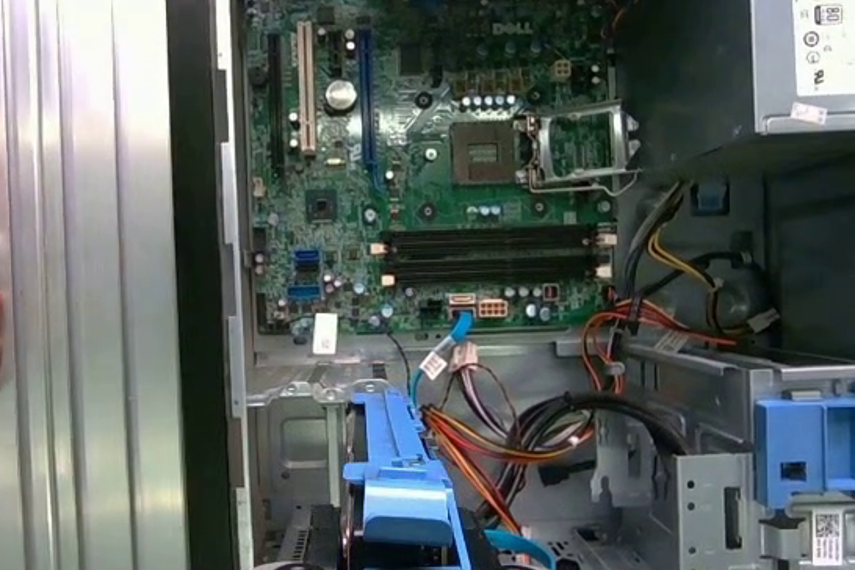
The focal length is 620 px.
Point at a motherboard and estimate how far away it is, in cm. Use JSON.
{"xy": [432, 119], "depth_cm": 41.6}
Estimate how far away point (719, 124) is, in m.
0.300
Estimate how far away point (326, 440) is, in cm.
43.8
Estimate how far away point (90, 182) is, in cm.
44.2
